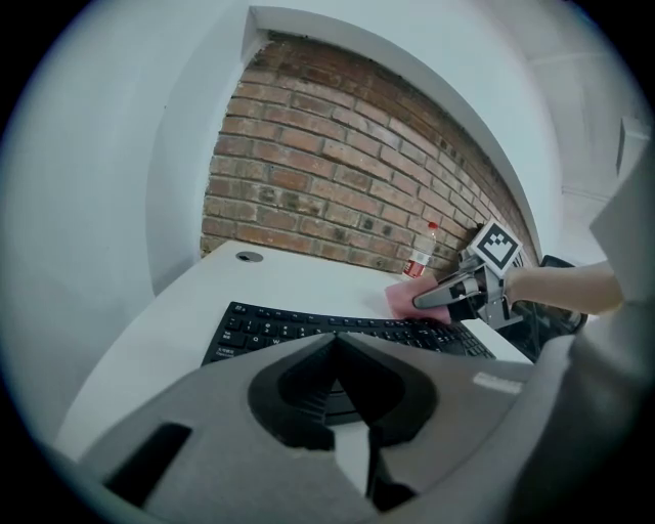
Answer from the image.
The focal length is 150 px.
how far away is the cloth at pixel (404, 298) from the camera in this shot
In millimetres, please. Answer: 259
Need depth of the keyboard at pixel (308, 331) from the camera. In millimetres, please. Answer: 165
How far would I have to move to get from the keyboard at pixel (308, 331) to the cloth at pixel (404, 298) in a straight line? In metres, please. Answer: 0.183
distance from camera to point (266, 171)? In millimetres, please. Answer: 378
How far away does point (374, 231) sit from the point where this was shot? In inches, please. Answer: 20.3
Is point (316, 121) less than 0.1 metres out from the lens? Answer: No.
